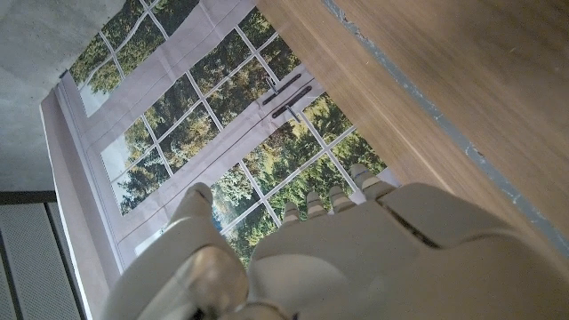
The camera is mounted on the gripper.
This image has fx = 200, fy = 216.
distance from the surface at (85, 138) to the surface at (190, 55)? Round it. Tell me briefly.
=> Around 18 inches, point to point.
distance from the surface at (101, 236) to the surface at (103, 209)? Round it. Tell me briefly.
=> Around 3 inches, point to point.
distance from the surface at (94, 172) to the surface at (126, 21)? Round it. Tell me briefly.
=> Around 20 inches, point to point.
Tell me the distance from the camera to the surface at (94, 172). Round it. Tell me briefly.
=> About 26 inches from the camera.
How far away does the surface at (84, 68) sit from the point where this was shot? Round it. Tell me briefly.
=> Around 30 inches.
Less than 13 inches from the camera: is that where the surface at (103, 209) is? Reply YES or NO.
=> NO.
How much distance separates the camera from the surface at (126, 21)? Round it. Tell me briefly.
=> 28 inches, roughly.
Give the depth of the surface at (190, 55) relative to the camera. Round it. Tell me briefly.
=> Around 25 inches.
